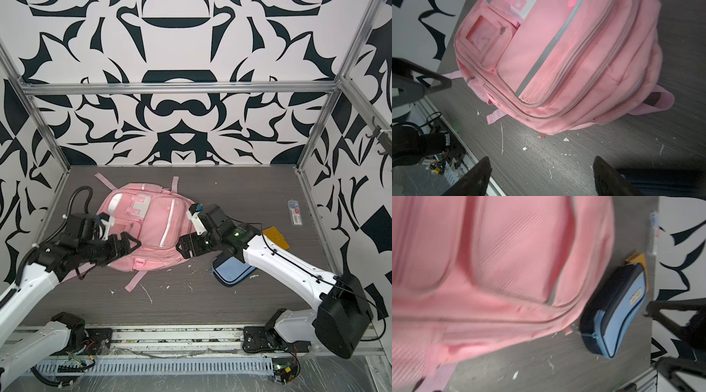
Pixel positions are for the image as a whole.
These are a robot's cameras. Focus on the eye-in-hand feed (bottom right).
the blue case at (614, 314) observed depth = 39.9 cm
the spot at (486, 318) z distance from camera = 16.9 cm
3D distance between the bag at (425, 236) and the blue case at (614, 314) = 35.8 cm
the bag at (425, 236) range from camera = 12.5 cm
the spot at (490, 196) range from camera = 15.9 cm
the spot at (495, 331) z distance from camera = 17.9 cm
